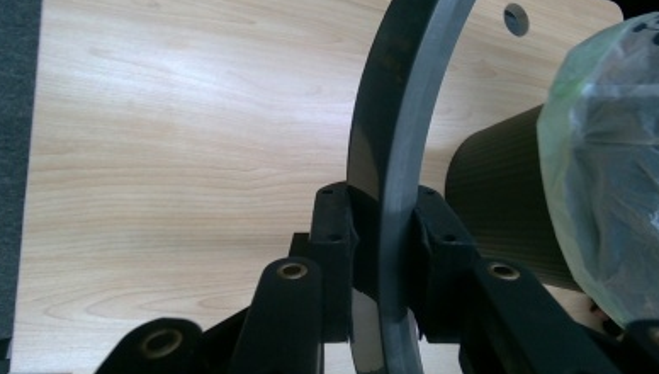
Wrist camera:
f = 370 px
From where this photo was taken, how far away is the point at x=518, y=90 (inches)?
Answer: Approximately 20in
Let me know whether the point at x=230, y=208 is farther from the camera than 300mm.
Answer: Yes
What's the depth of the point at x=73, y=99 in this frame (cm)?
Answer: Approximately 32cm
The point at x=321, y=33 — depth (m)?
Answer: Approximately 0.42m
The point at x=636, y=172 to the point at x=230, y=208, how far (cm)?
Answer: Approximately 32cm
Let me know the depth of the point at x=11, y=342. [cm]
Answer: Approximately 29cm
